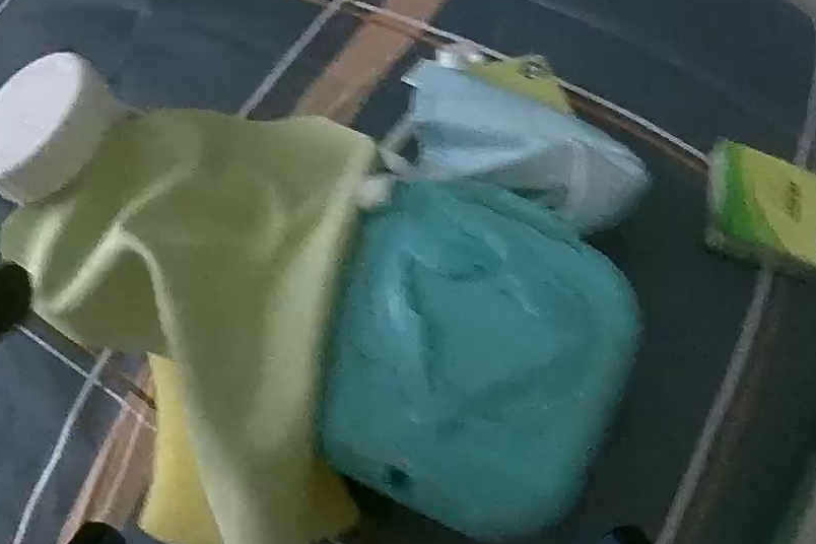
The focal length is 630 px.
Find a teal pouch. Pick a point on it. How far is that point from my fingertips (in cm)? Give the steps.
Where the fingertips would meet: pixel (358, 522), depth ≈ 12.9 cm
Teal pouch: pixel (477, 369), depth ≈ 14.9 cm
Ahead = object depth − fingertip depth = 14.9 − 12.9 = 2.0 cm
Right of the fingertips ≈ 2.9 cm
Down from the fingertips ≈ -3.2 cm
Total distance = √(ahead² + right² + down²) = √(2.0² + 2.9² + (-3.2)²) = 4.8 cm
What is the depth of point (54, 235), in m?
0.178
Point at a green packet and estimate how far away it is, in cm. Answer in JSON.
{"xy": [776, 212], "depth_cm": 21.0}
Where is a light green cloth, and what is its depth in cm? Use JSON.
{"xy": [203, 268], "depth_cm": 16.2}
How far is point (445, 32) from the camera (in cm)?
26.6
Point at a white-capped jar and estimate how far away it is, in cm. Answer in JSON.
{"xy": [46, 136], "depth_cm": 16.2}
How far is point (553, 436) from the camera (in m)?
0.146
